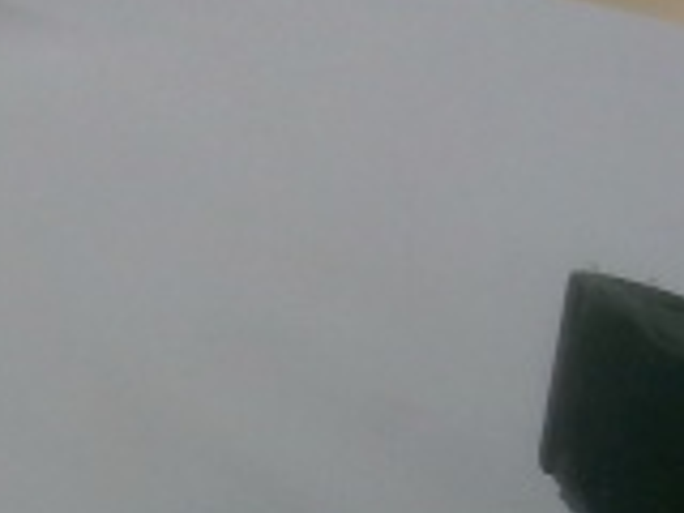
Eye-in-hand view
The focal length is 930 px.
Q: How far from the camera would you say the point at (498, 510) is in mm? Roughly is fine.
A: 224
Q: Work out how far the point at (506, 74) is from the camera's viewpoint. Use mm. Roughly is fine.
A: 363
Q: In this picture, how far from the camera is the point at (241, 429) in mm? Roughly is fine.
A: 238
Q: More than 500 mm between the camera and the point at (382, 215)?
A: No
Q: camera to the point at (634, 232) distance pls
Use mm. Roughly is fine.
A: 299
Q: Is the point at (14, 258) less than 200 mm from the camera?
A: No
